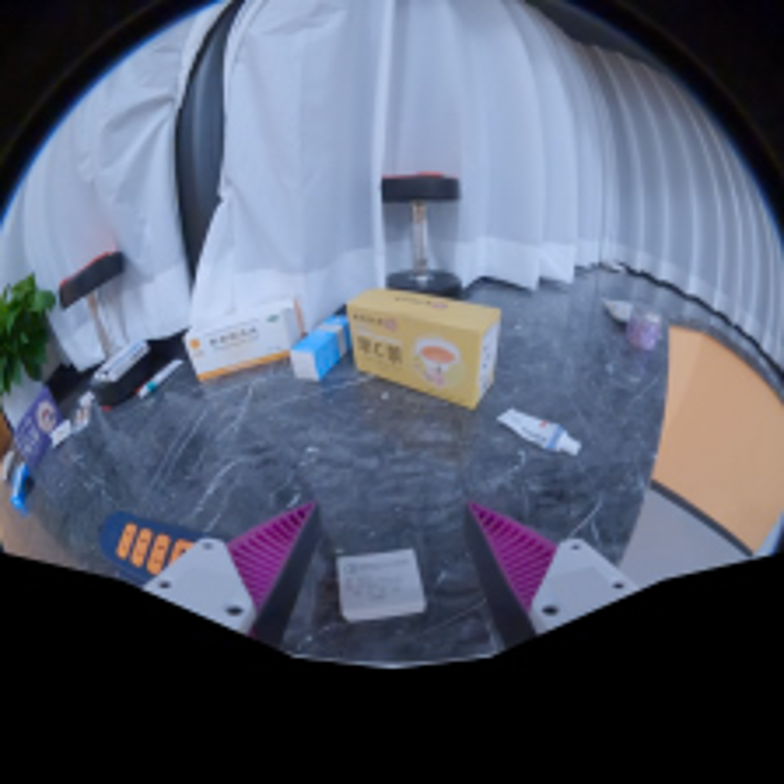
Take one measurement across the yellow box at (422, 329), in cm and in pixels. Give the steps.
Real size ≈ 10.2 cm
Endpoints: (411, 385), (429, 299)
Apparent size = sqrt((429 - 411)^2 + (385 - 299)^2) = 88 px
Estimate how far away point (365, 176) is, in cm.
42.3
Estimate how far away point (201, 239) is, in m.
0.375
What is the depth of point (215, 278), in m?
0.410
